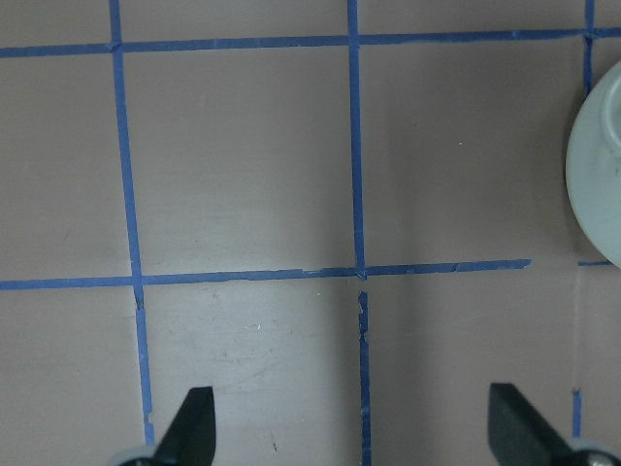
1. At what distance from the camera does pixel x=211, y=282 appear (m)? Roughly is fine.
0.48 m.
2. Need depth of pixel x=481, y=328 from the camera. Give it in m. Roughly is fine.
0.49 m.
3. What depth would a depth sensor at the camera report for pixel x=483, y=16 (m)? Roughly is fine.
0.45 m.
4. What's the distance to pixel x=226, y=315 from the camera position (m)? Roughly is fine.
0.48 m.
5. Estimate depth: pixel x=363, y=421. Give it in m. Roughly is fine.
0.50 m.
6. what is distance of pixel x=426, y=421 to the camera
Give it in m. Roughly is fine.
0.50 m.
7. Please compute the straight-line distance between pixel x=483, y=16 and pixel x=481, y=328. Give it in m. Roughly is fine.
0.33 m.
